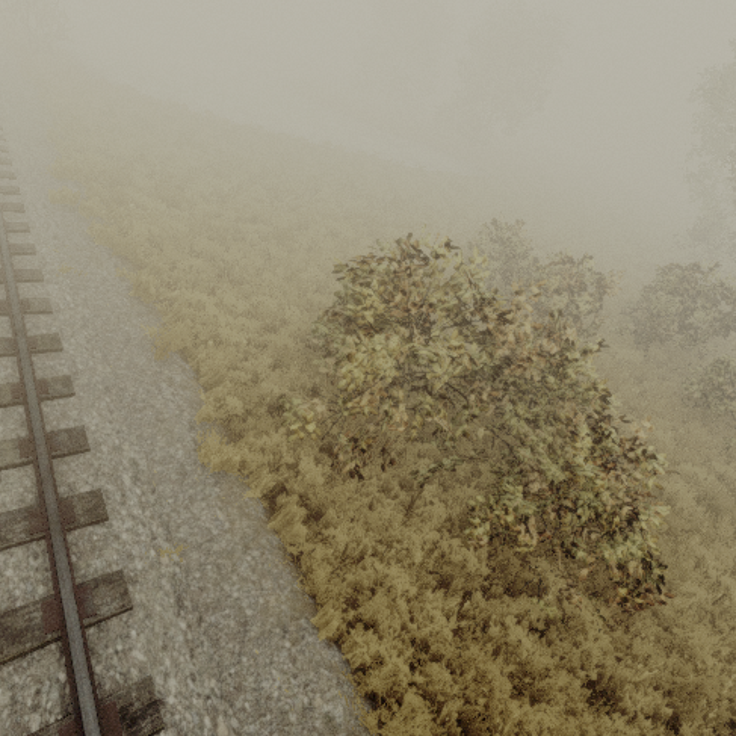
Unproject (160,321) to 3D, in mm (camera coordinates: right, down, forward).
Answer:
(-3833, -897, 8863)

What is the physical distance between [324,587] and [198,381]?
402 centimetres

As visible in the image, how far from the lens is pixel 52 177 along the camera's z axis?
479 inches

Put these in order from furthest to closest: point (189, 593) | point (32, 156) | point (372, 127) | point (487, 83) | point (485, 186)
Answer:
point (372, 127) → point (487, 83) → point (485, 186) → point (32, 156) → point (189, 593)

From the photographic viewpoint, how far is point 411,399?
30.4 feet

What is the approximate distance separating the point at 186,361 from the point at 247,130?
19.5 m

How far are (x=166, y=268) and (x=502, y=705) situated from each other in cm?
960

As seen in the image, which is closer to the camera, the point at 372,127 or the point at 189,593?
the point at 189,593

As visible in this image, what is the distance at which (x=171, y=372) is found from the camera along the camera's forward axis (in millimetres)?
7662

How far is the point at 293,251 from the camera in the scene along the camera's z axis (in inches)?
511

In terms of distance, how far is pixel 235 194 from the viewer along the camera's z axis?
15622 millimetres

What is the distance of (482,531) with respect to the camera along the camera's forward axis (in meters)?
6.60

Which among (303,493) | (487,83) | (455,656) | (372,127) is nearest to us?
(455,656)

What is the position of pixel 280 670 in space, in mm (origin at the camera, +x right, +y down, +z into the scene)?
(-828, 2814, 4757)

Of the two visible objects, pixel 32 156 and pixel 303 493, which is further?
pixel 32 156

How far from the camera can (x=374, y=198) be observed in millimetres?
20480

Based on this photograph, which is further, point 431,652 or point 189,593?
point 431,652

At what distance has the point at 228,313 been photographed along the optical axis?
390 inches

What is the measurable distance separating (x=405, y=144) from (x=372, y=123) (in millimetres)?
6630

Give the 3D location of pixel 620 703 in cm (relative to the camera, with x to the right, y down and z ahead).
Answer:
(286, 377, 580)

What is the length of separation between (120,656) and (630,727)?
5.43 m

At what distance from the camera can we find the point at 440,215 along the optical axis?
21.2m
